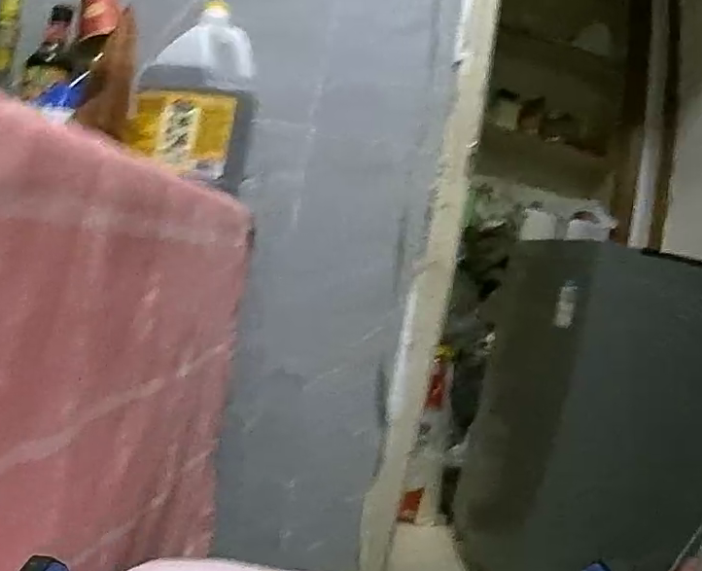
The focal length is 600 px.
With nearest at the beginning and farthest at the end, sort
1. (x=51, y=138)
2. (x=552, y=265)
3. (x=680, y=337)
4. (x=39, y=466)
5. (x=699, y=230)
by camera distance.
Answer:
(x=51, y=138) < (x=39, y=466) < (x=680, y=337) < (x=552, y=265) < (x=699, y=230)

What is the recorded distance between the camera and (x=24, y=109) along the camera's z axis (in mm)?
188

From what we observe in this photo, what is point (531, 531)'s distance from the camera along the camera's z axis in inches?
43.73

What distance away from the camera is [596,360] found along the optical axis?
1.092 metres

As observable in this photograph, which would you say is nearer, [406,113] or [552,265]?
[406,113]

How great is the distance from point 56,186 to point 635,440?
118.8 centimetres

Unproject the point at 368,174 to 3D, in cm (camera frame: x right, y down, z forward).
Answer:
(2.2, -13.6, 72.2)

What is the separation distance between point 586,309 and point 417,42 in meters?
0.630

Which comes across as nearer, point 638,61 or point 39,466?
point 39,466

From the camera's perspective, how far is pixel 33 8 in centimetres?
70.5

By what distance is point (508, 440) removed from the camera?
52.60 inches

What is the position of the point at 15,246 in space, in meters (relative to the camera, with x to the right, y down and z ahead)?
(-0.118, -0.018, 0.188)

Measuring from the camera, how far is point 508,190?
2025mm

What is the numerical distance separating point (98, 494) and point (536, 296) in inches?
46.87

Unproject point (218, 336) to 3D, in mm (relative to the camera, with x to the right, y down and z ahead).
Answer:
(-128, 48, 568)

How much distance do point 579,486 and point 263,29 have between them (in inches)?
39.65

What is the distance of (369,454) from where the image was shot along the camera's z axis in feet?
2.413

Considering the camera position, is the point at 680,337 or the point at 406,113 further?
the point at 680,337

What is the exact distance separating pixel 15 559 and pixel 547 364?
3.757ft

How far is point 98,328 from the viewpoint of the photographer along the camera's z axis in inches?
11.21

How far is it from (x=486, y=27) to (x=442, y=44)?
70 mm

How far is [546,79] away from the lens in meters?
2.011

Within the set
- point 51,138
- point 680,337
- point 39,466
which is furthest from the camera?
point 680,337
